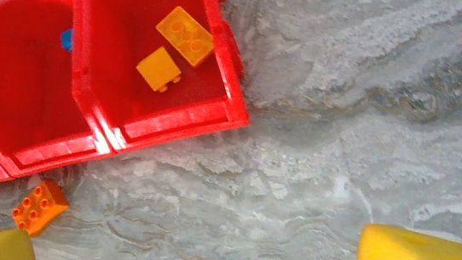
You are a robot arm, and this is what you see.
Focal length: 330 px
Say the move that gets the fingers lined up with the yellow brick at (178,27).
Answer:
1.3 centimetres to the left, then 1.7 centimetres up
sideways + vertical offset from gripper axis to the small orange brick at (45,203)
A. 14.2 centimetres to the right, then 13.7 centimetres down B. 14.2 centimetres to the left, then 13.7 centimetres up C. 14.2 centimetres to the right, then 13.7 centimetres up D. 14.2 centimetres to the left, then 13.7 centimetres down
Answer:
D
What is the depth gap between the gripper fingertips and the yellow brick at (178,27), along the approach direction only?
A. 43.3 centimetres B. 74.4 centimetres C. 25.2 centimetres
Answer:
C
